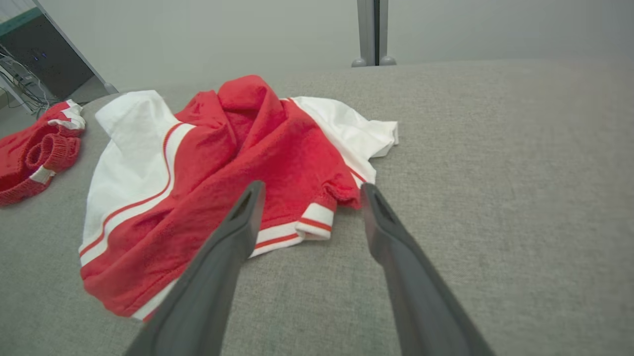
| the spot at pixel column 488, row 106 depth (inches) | 9.2 |
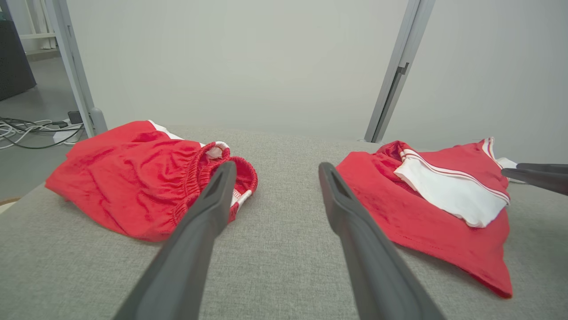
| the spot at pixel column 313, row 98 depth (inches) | 27.4 |
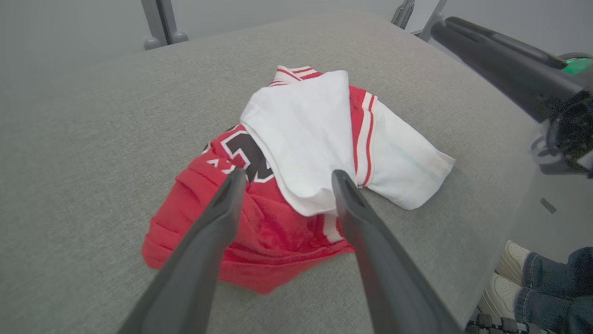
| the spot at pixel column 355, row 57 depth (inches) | 14.4 |
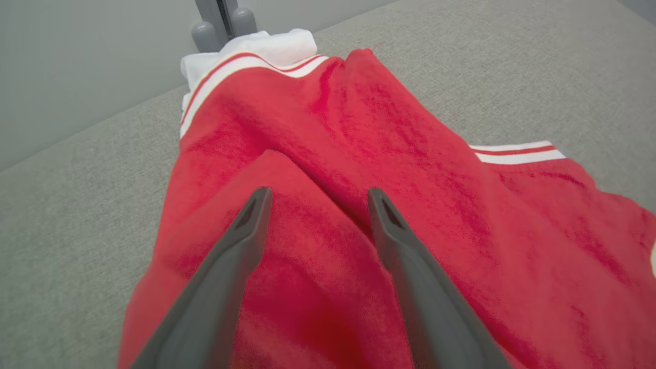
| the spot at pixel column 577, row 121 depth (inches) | 6.7 |
